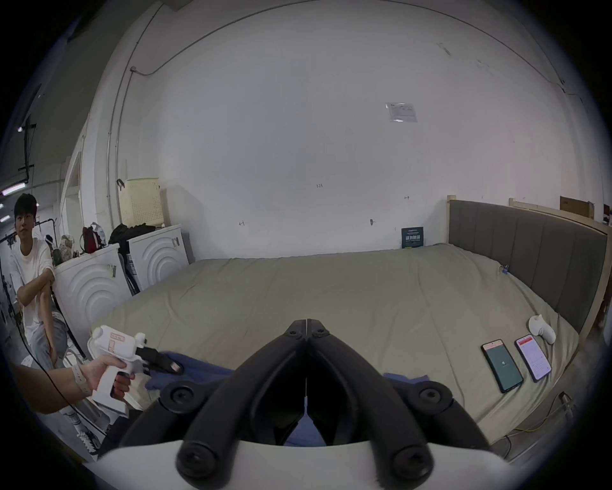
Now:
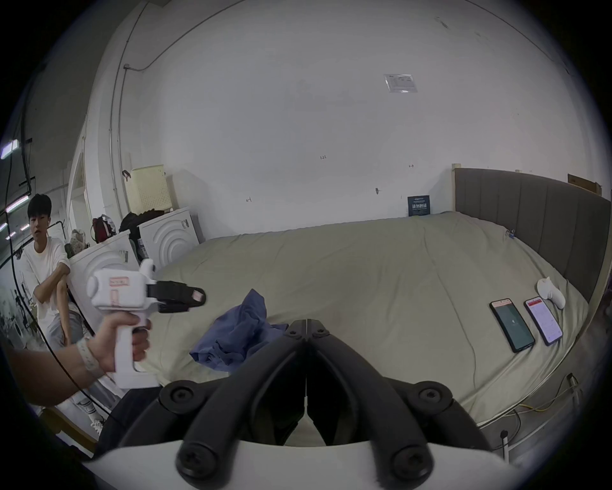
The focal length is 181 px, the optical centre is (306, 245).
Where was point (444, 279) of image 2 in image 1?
[437, 321]
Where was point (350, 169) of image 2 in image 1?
[345, 199]
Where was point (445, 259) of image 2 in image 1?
[439, 299]
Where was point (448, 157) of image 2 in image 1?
[443, 188]
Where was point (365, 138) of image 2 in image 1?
[362, 168]
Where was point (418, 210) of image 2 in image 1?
[411, 241]
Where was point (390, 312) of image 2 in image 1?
[383, 358]
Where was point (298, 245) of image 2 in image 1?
[290, 277]
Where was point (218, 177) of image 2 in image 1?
[212, 197]
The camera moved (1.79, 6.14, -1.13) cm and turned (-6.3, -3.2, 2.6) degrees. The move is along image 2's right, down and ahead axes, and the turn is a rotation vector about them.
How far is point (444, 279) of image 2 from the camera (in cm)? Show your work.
Same point in image 1: (437, 321)
Lens distortion: too large to triangulate
Estimated depth ≈ 42.4 cm
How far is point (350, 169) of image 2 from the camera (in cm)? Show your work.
Same point in image 1: (345, 199)
Lens distortion: small
Without the rotation = (345, 199) rotated by (6.3, 3.2, -2.6) degrees = (355, 174)
Shift in x = 355 - 350 = 5 px, too small to triangulate
Estimated depth ≈ 115.0 cm
